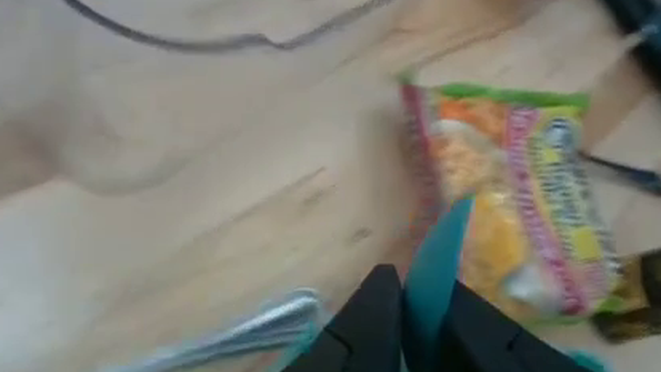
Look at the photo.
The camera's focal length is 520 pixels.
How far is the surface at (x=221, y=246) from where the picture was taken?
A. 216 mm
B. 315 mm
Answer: A.
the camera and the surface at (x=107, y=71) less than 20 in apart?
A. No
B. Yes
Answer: B.
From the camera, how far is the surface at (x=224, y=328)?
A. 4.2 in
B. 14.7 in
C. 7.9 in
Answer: C.
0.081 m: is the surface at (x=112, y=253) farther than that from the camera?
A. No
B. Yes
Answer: B.
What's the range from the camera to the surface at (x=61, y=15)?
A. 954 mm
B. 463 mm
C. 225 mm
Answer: C.
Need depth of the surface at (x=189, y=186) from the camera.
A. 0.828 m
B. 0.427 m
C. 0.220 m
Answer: C.
